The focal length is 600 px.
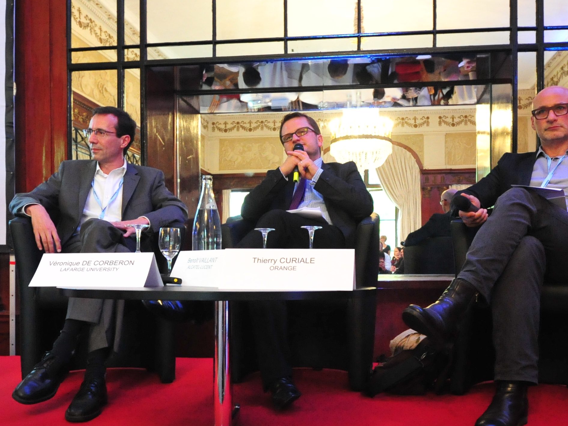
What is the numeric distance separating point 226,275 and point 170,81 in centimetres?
336

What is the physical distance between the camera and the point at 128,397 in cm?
201

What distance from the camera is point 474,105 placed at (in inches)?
313

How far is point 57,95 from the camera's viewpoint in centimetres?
399

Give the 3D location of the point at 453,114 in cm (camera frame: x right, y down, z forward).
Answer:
(257, -144, 910)

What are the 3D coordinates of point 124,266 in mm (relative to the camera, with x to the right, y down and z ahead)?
(-360, 128, 1378)

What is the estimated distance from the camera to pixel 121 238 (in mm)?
2103

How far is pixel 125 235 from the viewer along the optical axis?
2.10 meters

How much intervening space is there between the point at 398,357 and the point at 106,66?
114 inches

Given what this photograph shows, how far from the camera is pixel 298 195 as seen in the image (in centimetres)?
255

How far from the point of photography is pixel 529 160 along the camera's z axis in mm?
2291

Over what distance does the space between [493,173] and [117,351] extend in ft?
5.22

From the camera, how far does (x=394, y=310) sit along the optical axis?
3.15 meters

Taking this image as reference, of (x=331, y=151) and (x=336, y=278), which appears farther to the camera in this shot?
(x=331, y=151)

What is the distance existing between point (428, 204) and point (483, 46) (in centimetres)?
551

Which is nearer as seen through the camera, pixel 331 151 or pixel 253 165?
pixel 331 151

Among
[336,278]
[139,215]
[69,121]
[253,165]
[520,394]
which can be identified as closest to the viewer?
[336,278]

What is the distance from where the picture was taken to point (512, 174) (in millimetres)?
2272

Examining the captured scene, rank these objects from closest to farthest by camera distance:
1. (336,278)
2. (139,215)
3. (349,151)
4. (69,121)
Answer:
(336,278) < (139,215) < (69,121) < (349,151)

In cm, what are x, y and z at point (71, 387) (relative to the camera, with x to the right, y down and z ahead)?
(-77, 64, 215)

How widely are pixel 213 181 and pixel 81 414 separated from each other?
865cm

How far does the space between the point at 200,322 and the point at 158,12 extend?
3.30 meters

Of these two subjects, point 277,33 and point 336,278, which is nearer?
point 336,278
